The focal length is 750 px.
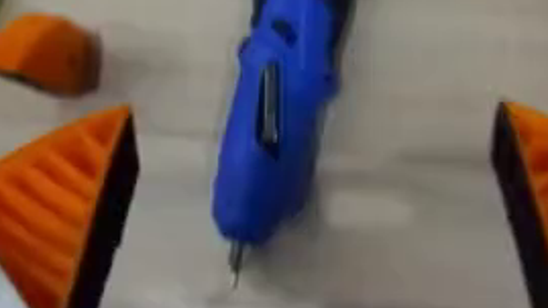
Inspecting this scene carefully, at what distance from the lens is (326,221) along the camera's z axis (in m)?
0.42

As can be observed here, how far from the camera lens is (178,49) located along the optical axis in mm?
431

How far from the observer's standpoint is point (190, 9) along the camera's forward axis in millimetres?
433

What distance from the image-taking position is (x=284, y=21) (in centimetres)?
39.0

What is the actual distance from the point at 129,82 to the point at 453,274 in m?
0.21

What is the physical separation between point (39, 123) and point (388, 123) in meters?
0.20

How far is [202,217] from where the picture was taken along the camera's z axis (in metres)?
0.42

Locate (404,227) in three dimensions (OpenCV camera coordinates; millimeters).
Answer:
(72, 40, 417)

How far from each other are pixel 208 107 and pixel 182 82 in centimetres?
2.1

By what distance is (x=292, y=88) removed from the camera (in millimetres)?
385

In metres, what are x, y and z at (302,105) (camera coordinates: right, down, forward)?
(0.015, -0.026, 0.387)

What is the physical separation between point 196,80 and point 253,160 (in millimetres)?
76

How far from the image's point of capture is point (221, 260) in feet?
1.39

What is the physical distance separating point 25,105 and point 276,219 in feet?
0.54

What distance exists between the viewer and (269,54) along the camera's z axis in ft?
1.27

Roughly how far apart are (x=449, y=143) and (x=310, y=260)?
10.1 centimetres

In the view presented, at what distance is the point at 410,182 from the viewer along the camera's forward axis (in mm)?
418

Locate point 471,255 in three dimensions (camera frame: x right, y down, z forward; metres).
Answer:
(0.109, 0.056, 0.414)
